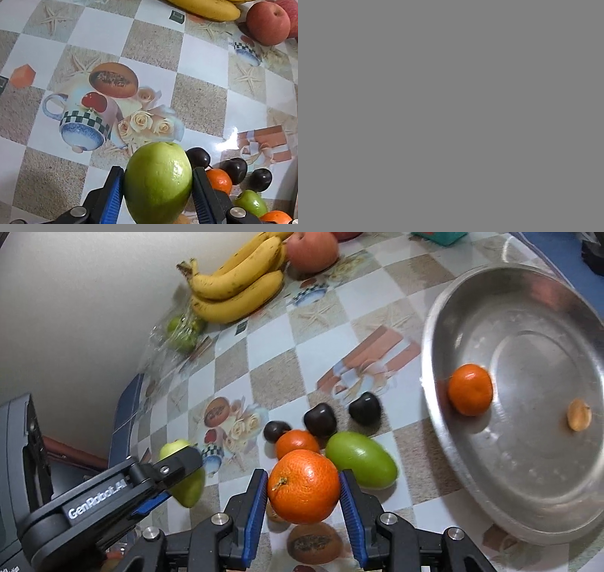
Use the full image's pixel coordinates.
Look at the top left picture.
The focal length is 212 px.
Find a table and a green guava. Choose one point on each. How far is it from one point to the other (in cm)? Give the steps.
Table: at (13, 66), depth ≈ 19.3 cm
Green guava: at (157, 185), depth ≈ 9.8 cm
Offset across the image ≈ 18.2 cm
Depth offset = 19.3 - 9.8 = 9.5 cm
Straight-line distance = √(offset across the image² + depth offset²) = √(18.2² + 9.5²) = 20.5 cm
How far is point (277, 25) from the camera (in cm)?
25.1
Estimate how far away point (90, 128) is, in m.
0.196
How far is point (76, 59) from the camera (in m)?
0.213
